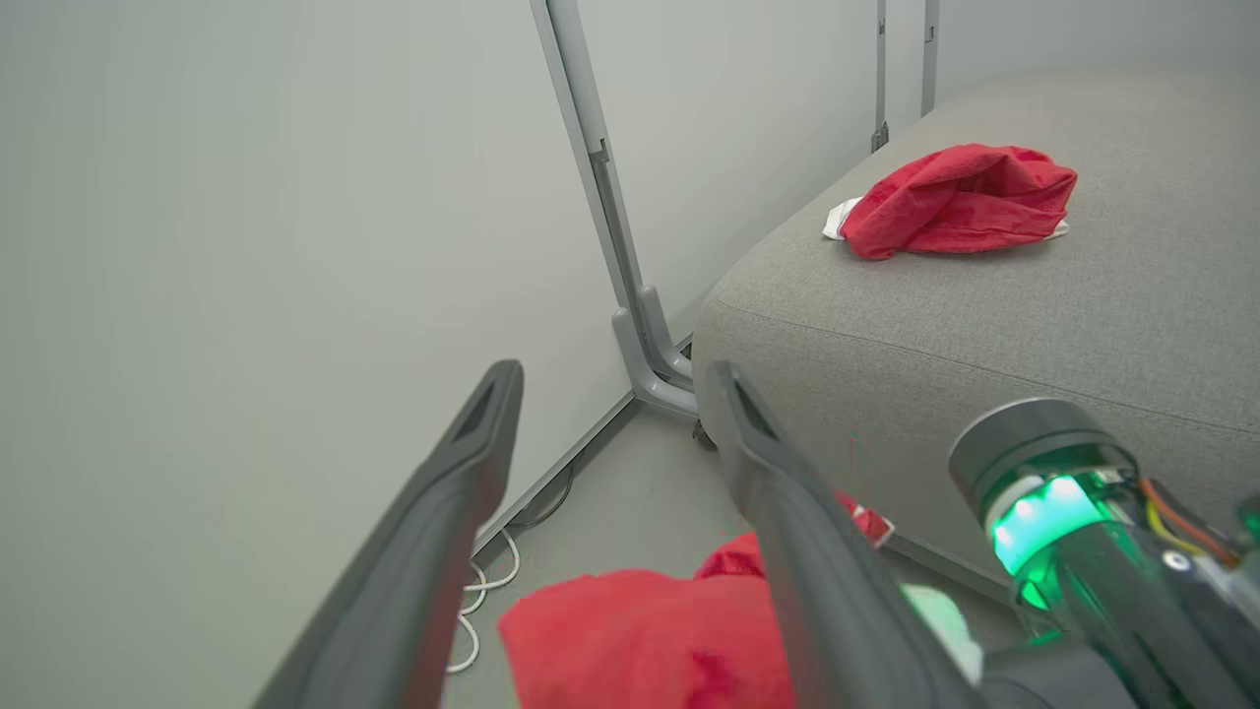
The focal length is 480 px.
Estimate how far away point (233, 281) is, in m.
0.435
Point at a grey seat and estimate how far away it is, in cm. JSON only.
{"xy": [1104, 318], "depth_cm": 35.8}
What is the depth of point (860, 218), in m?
0.510
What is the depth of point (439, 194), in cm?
55.7
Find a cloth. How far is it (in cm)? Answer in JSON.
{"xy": [973, 200], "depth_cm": 43.9}
